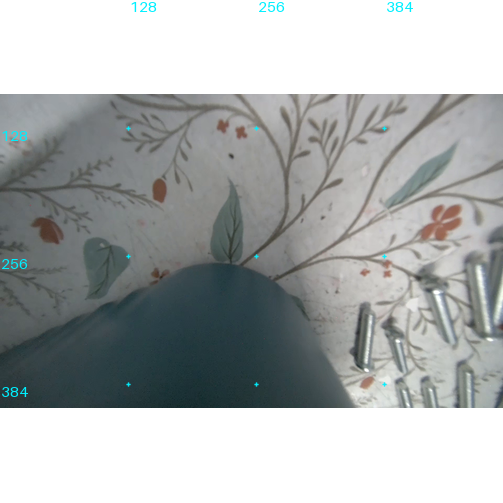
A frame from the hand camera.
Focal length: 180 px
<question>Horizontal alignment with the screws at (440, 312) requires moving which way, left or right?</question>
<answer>right</answer>
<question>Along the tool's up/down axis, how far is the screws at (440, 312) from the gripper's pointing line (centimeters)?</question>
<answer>up 2.4</answer>
